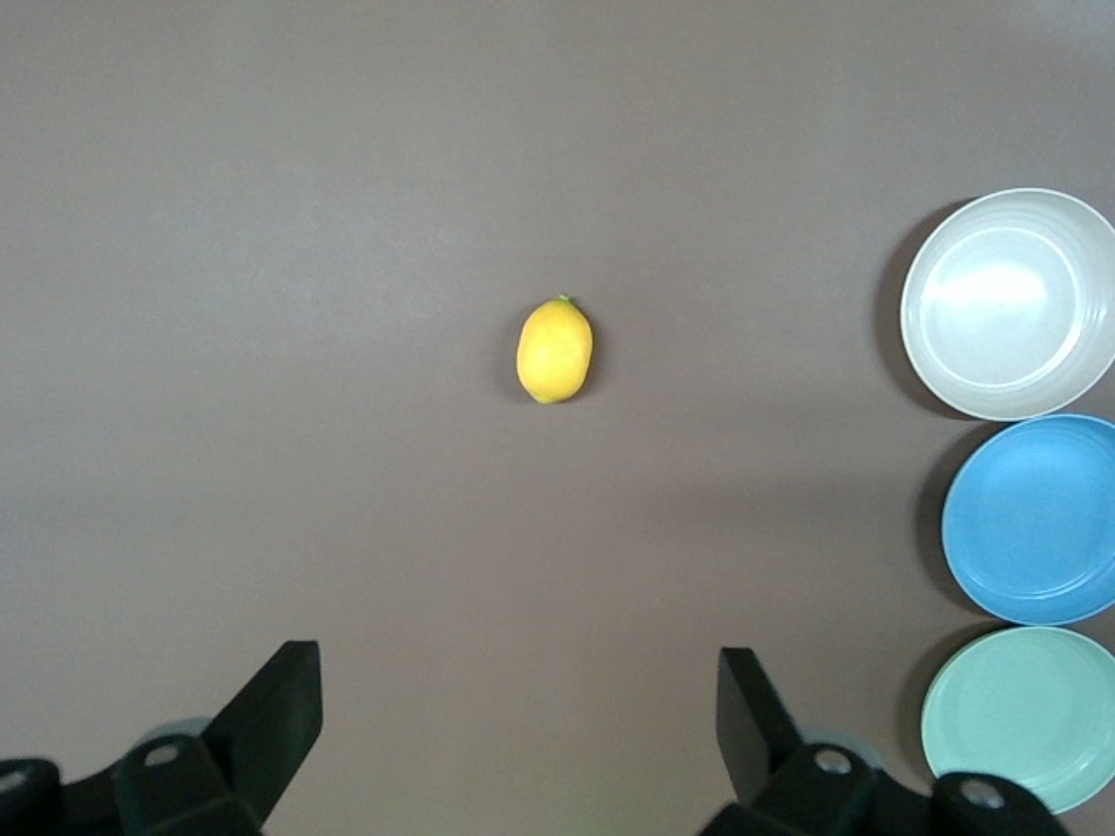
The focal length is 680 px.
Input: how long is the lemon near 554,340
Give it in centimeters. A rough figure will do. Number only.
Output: 9
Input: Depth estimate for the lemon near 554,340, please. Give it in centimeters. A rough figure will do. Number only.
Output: 56
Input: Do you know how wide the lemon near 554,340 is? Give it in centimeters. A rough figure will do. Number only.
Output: 6
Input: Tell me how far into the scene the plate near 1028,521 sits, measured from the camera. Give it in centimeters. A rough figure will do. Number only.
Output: 62
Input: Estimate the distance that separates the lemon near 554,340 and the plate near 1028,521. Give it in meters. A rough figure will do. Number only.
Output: 0.47
